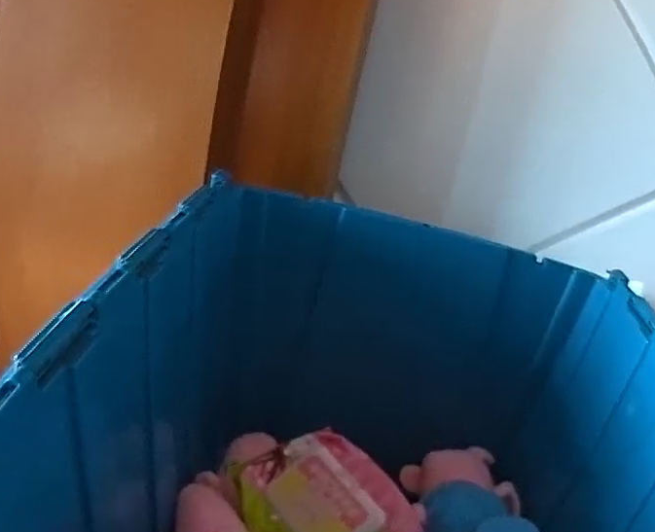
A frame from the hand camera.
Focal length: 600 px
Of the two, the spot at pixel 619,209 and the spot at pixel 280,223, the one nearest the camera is the spot at pixel 280,223.
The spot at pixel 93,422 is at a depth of 0.272 m.
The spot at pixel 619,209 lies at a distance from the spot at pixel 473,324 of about 0.266 m.
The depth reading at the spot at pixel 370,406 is 0.612 m.
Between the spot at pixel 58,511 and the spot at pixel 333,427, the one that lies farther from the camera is the spot at pixel 333,427.
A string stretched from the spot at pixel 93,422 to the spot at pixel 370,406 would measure 0.382 m.
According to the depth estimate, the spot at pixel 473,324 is 0.582 m from the camera.
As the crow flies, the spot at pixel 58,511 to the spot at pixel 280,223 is 0.374 m.
